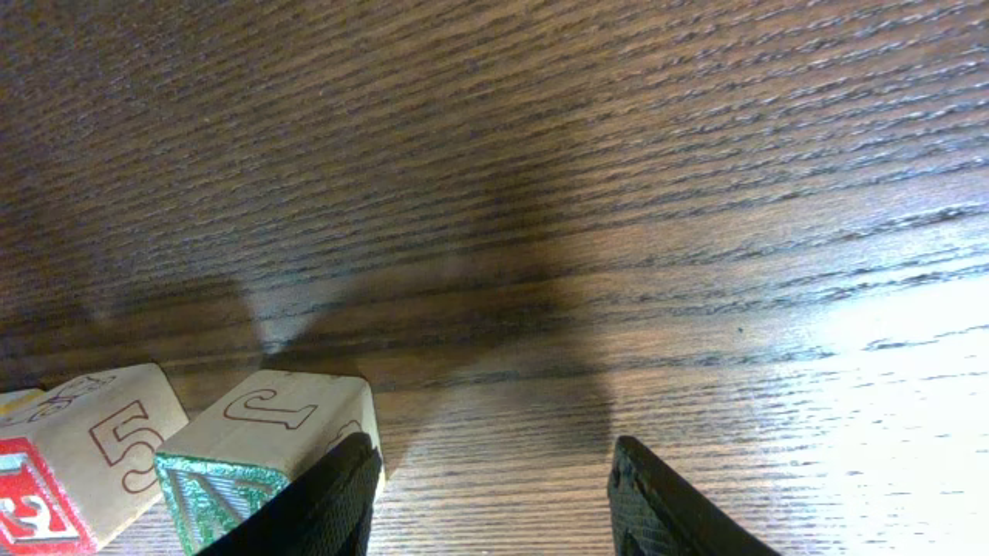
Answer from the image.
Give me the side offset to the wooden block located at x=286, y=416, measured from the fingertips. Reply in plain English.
About 4.0 cm left, I think.

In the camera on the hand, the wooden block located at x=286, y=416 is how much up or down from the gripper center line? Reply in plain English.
Offset is 0.5 cm up.

